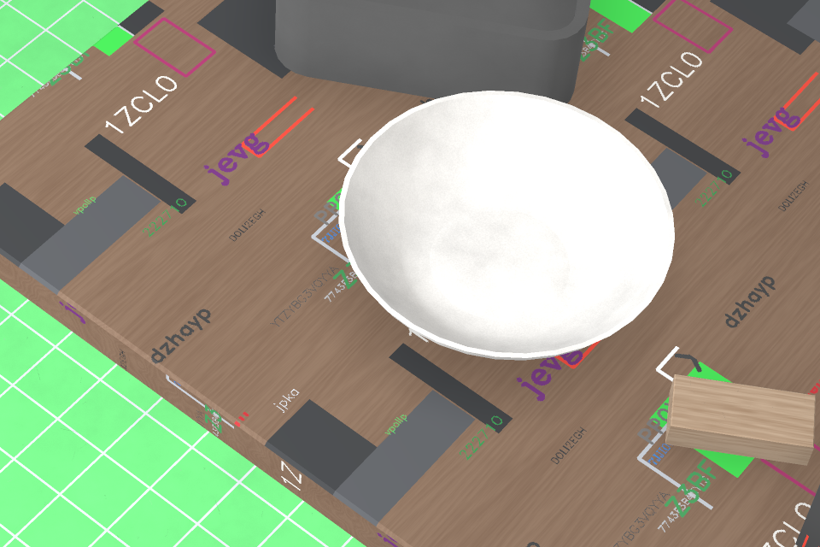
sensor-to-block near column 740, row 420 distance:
117 cm
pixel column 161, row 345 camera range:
120 cm
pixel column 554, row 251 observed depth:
125 cm
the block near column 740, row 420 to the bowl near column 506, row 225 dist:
18 cm
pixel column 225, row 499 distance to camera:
206 cm
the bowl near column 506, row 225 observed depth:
126 cm
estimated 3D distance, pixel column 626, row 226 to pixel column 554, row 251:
4 cm
